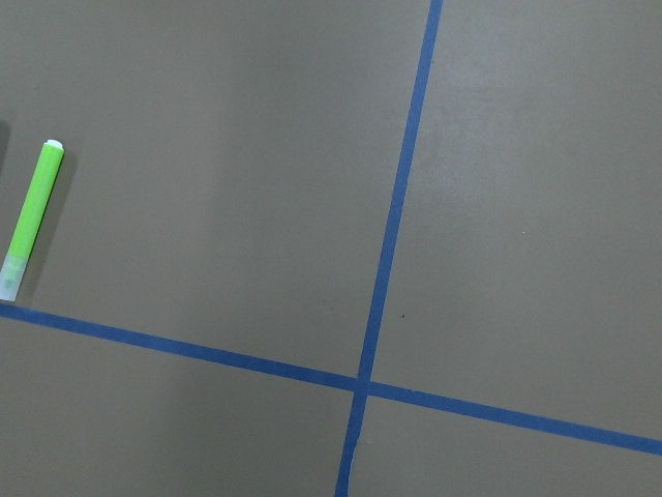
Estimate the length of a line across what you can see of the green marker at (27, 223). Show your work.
True size: about 13.3 cm
Endpoints: (2, 299), (56, 141)
Size in pixels = sqrt((56 - 2)^2 + (299 - 141)^2) = 167 px
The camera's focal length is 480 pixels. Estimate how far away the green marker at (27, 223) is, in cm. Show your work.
Distance from the camera = focal length * true size / size in pixels = 480 * 13.3 / 167 = 38.2 cm
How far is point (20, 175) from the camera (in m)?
0.397
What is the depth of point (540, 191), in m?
0.382
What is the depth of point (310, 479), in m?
0.347
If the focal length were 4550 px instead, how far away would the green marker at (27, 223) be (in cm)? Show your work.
Distance from the camera = focal length * true size / size in pixels = 4550 * 13.3 / 167 = 362.4 cm
